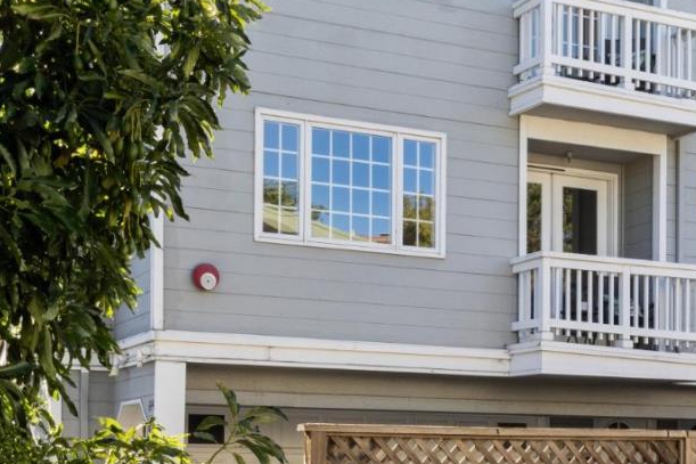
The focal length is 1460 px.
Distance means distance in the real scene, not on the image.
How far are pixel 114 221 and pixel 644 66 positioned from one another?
11709mm

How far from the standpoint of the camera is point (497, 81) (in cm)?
1664

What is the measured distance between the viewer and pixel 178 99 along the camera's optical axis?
6188mm

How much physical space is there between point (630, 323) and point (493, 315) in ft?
5.19

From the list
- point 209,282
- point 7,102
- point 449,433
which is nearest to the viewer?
point 7,102

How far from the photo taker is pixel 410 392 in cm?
1684

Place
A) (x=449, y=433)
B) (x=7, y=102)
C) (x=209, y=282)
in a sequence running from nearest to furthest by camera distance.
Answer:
(x=7, y=102) → (x=449, y=433) → (x=209, y=282)

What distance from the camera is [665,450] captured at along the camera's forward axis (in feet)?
32.7

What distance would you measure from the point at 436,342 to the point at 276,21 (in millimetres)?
3932

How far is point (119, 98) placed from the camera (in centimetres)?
610

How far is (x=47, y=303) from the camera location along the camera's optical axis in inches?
245

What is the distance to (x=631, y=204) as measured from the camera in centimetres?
1822

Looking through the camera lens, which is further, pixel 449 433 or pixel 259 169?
pixel 259 169

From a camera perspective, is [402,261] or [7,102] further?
[402,261]

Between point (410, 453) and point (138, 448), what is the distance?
2736 millimetres

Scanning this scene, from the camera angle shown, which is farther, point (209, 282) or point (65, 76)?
point (209, 282)

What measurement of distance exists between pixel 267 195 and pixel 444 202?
2.13 meters

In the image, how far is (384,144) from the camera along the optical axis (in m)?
16.0

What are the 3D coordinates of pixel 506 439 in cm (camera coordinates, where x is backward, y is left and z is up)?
(-935, -101, -132)

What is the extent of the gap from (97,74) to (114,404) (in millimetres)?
11254

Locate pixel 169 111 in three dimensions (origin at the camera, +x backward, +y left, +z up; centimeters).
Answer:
(-617, 75, 51)

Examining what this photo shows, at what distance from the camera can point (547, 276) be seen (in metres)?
16.0

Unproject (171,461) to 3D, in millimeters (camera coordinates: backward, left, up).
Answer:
(-6822, 804, -1044)
